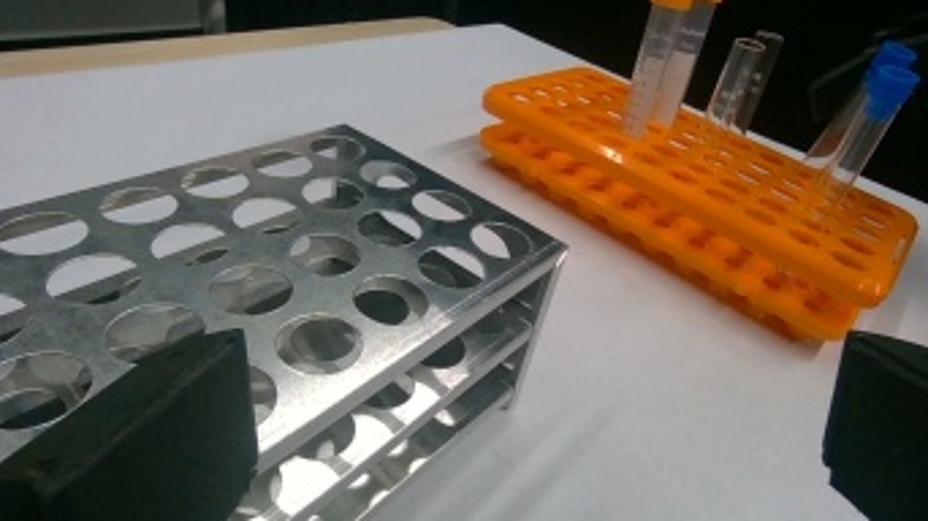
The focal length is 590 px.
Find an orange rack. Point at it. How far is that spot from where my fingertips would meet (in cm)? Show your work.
Where the fingertips would meet: at (536, 348), depth: about 11.4 cm
Orange rack: at (714, 207), depth: about 29.4 cm
Ahead = object depth - fingertip depth = 29.4 - 11.4 = 18.0 cm
Right of the fingertips: about 10.5 cm
Down from the fingertips: about -5.9 cm
Distance = sqrt(ahead^2 + right^2 + down^2) = sqrt(18.0^2 + 10.5^2 + (-5.9)^2) = 21.7 cm
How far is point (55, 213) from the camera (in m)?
0.15
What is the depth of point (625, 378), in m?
0.26
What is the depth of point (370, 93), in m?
0.44
